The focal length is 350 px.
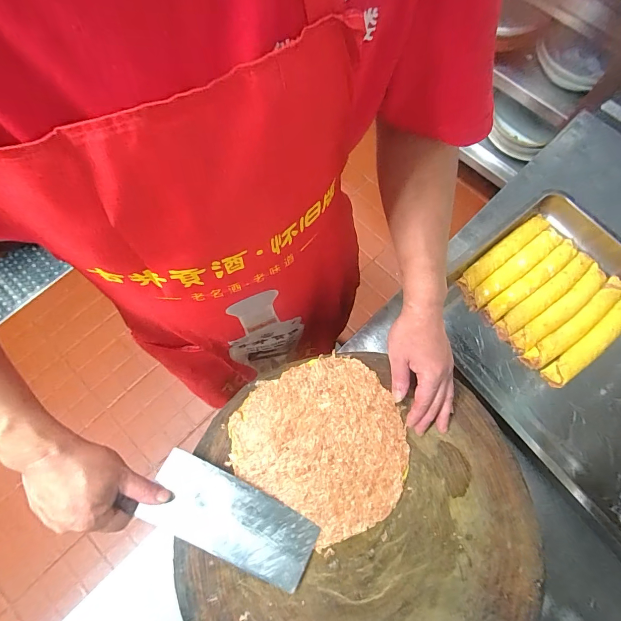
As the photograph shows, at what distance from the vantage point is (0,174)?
0.201 meters

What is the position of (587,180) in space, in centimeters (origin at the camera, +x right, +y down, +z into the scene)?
(60.1, -27.9, 72.5)

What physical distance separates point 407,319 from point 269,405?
21.3 cm

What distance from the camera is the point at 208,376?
0.663m

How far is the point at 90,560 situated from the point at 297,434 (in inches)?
52.08

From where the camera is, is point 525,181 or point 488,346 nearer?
point 488,346

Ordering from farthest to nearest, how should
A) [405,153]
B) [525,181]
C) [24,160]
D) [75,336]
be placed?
[75,336] > [525,181] > [405,153] > [24,160]

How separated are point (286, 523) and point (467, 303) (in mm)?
457

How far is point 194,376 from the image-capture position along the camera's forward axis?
65.6cm

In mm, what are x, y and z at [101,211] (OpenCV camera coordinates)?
(-129, -61, 231)

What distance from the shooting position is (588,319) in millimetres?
566

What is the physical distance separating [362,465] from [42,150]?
0.423 m

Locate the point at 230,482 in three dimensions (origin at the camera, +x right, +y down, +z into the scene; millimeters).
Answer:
(-97, 213, 426)

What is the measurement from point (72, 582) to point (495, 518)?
1.502 meters

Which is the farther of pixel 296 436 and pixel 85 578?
pixel 85 578

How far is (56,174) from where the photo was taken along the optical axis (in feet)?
0.674

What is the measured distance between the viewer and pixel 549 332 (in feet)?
1.845

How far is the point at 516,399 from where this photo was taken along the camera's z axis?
0.560m

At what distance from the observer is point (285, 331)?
1.645ft

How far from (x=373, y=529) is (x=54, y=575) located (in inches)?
56.16

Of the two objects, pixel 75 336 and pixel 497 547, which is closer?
pixel 497 547

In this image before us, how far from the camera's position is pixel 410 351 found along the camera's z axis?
0.403 m

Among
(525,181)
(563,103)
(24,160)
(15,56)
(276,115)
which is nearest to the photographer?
(15,56)
